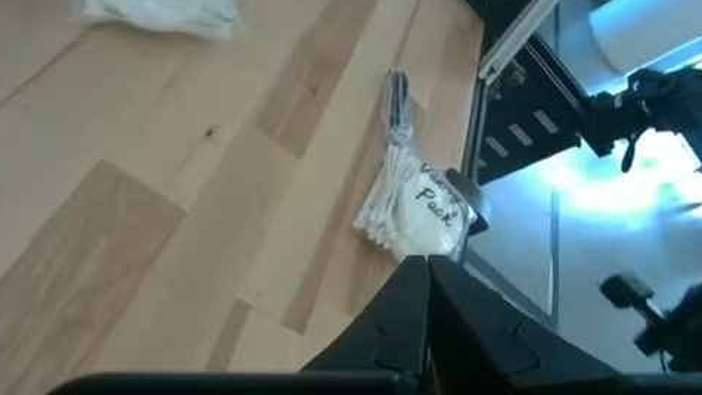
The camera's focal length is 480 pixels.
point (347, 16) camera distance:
402mm
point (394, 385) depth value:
34mm
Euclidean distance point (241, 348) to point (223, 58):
173mm
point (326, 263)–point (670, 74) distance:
559mm
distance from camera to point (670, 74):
587mm
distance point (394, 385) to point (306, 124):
301mm
